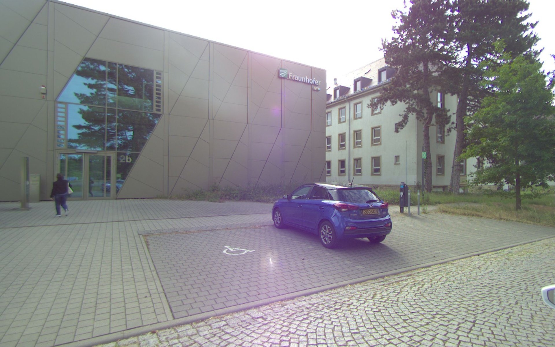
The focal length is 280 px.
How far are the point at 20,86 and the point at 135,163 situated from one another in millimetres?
6116

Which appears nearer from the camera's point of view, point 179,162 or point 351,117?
point 179,162

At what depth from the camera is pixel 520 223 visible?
10581 millimetres

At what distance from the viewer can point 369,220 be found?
6598 millimetres

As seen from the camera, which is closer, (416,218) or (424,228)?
(424,228)

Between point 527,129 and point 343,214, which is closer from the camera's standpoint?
point 343,214

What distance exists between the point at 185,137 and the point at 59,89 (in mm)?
6616

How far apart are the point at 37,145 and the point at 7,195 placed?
2.59m

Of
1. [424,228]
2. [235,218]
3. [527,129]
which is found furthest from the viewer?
[527,129]

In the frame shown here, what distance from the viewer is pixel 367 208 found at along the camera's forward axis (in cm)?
675

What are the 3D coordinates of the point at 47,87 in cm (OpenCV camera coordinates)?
(-1171, -430, 1438)

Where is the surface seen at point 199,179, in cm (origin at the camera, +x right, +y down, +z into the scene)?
(-510, 23, 1822)

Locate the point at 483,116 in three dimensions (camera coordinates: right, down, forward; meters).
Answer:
(9.92, -2.76, 13.87)

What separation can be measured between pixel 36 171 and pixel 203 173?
27.4ft

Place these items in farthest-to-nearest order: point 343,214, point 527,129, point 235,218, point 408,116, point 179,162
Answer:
point 408,116
point 179,162
point 527,129
point 235,218
point 343,214

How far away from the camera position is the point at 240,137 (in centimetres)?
1955

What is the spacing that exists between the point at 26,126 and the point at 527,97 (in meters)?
23.6

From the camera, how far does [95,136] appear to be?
3549 centimetres

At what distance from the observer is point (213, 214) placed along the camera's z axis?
10714 millimetres

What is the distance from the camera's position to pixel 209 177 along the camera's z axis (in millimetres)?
18520

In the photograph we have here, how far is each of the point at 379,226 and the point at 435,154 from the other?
28535 mm

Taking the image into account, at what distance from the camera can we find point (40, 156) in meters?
14.2

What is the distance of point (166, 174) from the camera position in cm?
1726
